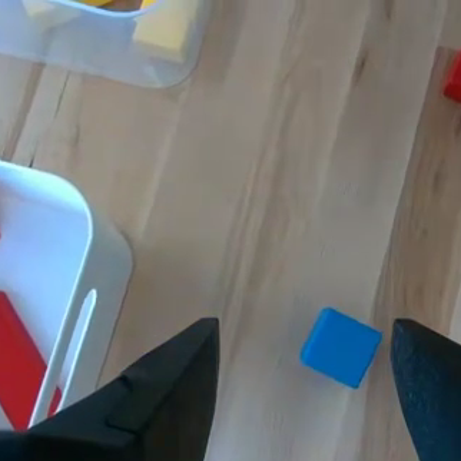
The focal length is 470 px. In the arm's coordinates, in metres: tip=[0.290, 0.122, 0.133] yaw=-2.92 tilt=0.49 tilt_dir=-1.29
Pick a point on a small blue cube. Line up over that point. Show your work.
Small blue cube: at (340, 350)
Spot straight below the gripper: (300, 334)
Offset right in the picture ≈ 0.019 m
Offset up in the picture ≈ -0.007 m
Picture right, in the arm's axes = (cos(yaw), sin(yaw)) = (cos(-2.92), sin(-2.92)) = (-0.976, -0.220)
Picture up, in the arm's axes = (-sin(yaw), cos(yaw)) = (0.220, -0.976)
Move = offset right × picture right + offset up × picture up = 0.019 × (-0.976, -0.220) + (-0.007) × (0.220, -0.976) = (-0.020, 0.003) m
Goal = tip + move = (0.290, 0.122) + (-0.020, 0.003) = (0.270, 0.125) m
Distance to move = √((-0.020)² + 0.003²) = 0.02022 m
Lined up before moving (within 0.02 m)? 0.02022 ≥ 0.02, so no
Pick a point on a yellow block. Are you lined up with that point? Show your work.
Yellow block: at (163, 26)
Spot straight below the gripper: (300, 334)
Offset right in the picture ≈ -0.075 m
Offset up in the picture ≈ 0.172 m
Picture right, in the arm's axes = (cos(yaw), sin(yaw)) = (cos(-2.92), sin(-2.92)) = (-0.976, -0.220)
Picture up, in the arm's axes = (-sin(yaw), cos(yaw)) = (0.220, -0.976)
Move = offset right × picture right + offset up × picture up = -0.075 × (-0.976, -0.220) + 0.172 × (0.220, -0.976) = (0.111, -0.151) m
Goal = tip + move = (0.290, 0.122) + (0.111, -0.151) = (0.401, -0.029) m
Distance to move = √(0.111² + (-0.151)²) = 0.187 m
Lined up (within 0.02 m)? 0.187 ≥ 0.02, so no
